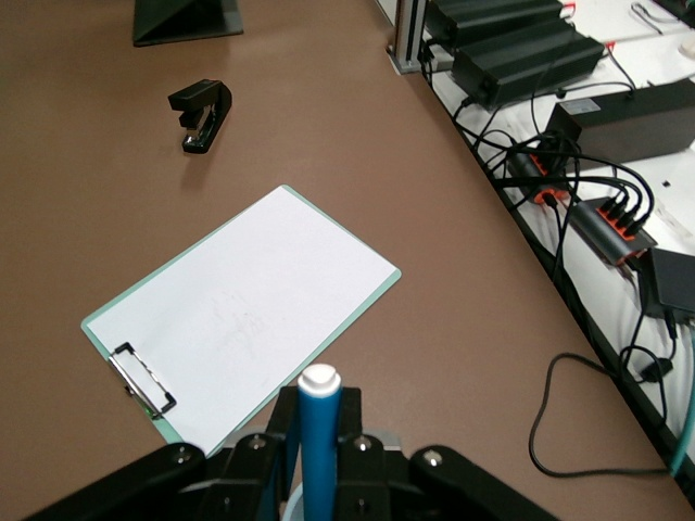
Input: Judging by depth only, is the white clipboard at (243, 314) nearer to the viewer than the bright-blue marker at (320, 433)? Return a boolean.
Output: false
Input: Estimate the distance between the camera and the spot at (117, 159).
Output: 628 mm
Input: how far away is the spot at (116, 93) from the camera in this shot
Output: 723 mm
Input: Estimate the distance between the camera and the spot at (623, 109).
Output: 595 mm
